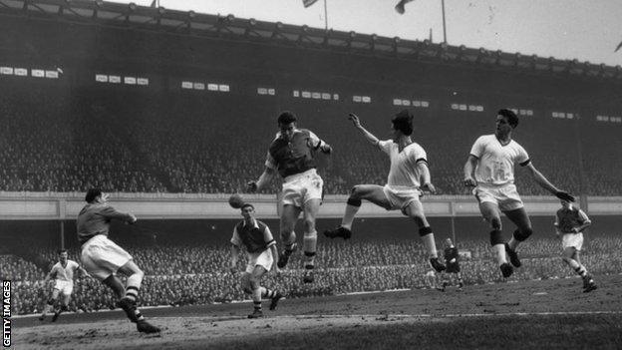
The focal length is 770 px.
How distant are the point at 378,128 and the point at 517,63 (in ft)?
31.5

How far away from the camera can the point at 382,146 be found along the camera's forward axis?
11914mm

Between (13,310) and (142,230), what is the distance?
11.2 meters

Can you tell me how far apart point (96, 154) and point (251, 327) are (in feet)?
78.0

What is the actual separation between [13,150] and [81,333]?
21267mm

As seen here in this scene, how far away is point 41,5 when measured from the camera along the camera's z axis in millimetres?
33250

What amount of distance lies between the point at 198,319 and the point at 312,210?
5.23 metres

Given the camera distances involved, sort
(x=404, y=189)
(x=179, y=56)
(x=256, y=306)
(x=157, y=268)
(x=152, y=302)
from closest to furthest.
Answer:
(x=404, y=189), (x=256, y=306), (x=152, y=302), (x=157, y=268), (x=179, y=56)

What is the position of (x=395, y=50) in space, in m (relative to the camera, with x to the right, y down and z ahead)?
(4.72, -6.98, 42.94)

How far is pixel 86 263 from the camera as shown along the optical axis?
39.9 feet

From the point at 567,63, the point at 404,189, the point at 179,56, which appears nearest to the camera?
the point at 404,189

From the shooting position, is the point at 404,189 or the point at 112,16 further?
the point at 112,16

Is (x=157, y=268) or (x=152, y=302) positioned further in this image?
(x=157, y=268)

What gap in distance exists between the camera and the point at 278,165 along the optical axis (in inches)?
476

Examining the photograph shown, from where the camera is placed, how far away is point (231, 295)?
26.2 meters

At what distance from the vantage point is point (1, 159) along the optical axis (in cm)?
3175

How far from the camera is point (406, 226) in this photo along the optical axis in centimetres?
4253

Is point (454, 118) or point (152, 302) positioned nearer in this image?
point (152, 302)

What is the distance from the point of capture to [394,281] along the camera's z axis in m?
30.6

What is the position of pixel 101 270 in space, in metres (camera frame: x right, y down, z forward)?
(-3.33, 1.52, 12.16)

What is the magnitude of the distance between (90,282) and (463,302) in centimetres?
1330

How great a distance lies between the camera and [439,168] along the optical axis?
4509 centimetres

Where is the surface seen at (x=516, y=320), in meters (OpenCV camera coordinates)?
(2.83, 2.00, 10.54)
